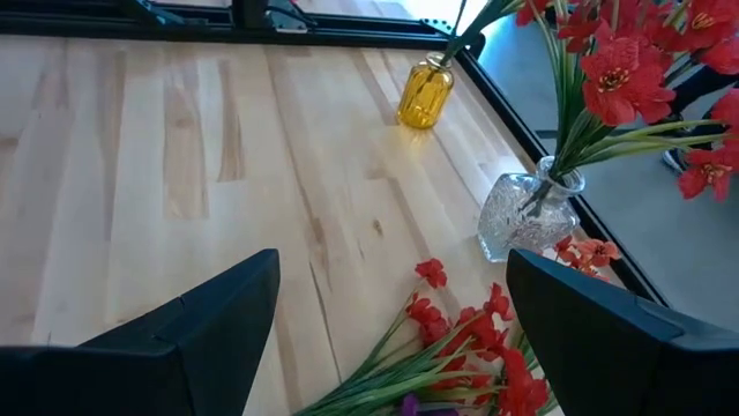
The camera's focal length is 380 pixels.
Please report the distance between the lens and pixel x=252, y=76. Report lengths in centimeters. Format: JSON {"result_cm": 53.5}
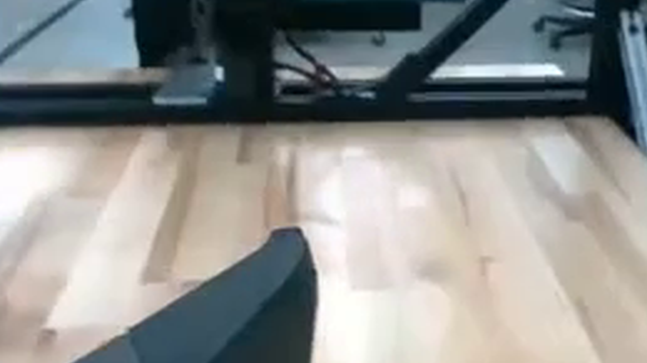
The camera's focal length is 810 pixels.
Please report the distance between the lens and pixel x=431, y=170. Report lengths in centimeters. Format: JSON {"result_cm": 67.4}
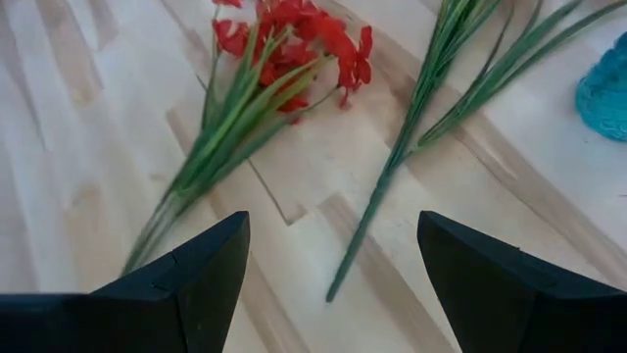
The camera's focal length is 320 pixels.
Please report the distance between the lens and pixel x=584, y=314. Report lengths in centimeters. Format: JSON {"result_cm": 5.0}
